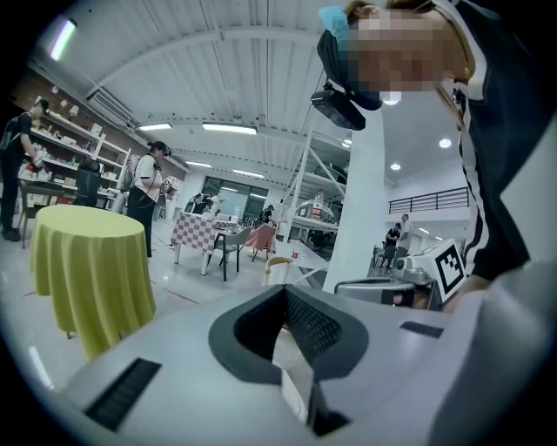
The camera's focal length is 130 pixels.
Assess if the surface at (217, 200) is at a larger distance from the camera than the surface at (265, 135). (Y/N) N
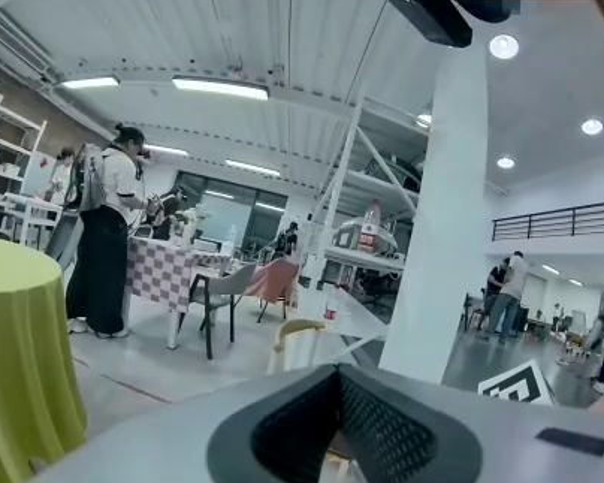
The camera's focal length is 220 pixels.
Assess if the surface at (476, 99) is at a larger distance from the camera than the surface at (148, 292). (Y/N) N
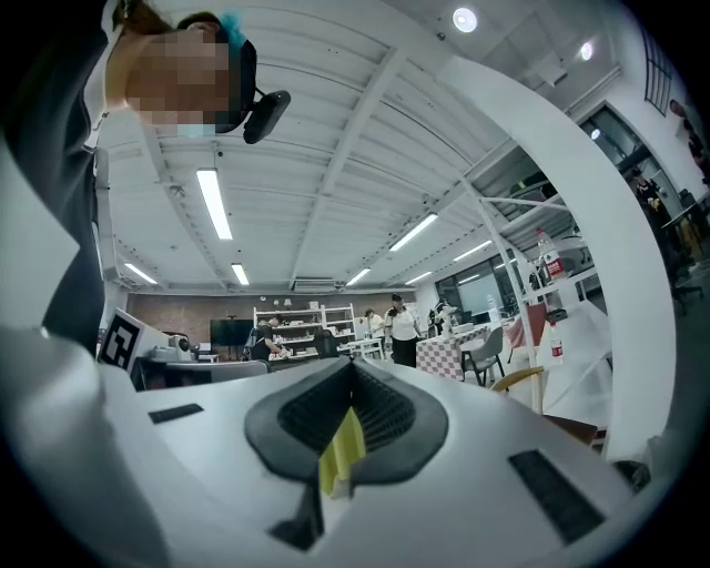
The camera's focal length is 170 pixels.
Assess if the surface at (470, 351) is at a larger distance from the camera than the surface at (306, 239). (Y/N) N
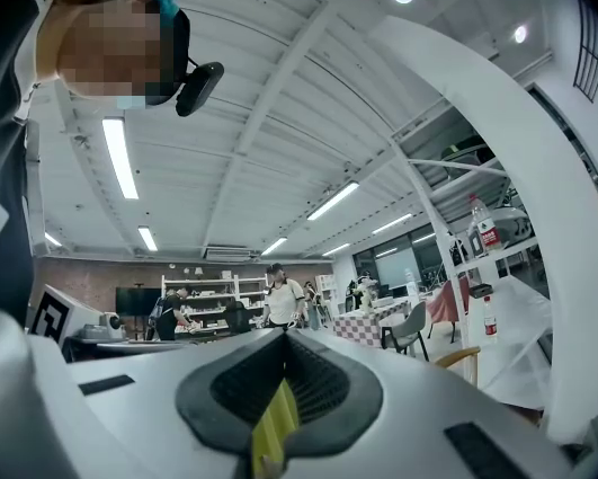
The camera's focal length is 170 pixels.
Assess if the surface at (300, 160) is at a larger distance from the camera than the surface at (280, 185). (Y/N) N
